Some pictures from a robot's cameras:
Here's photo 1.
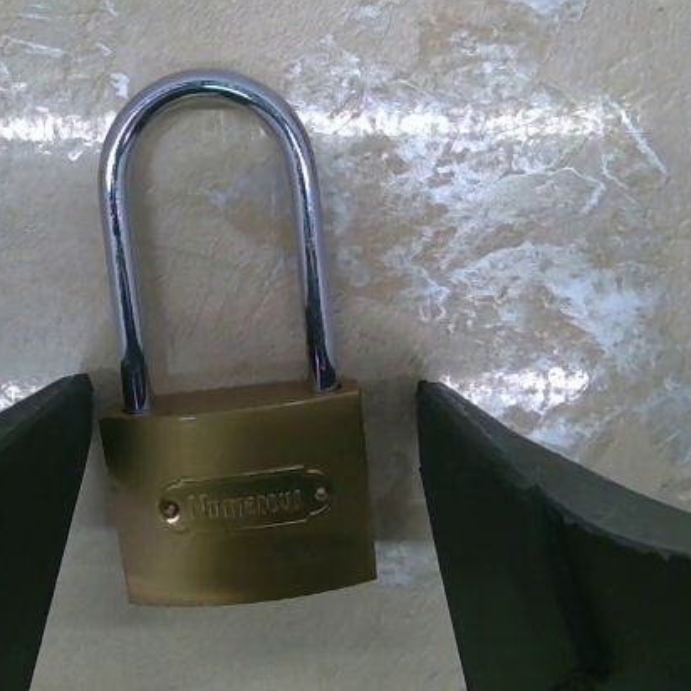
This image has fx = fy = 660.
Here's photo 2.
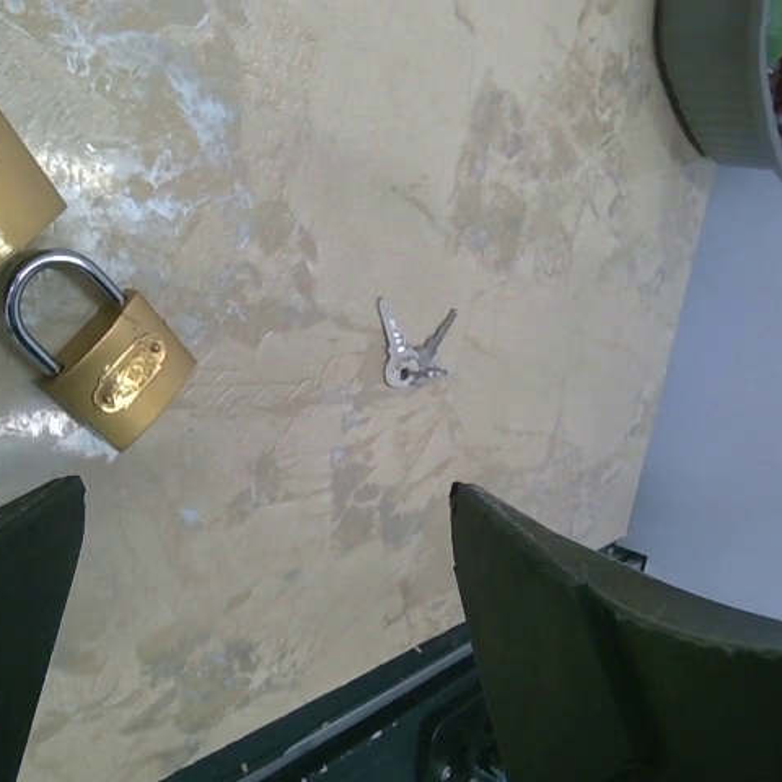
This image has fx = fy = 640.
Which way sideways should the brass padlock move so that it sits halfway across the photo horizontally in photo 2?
Right.
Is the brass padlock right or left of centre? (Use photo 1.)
Left.
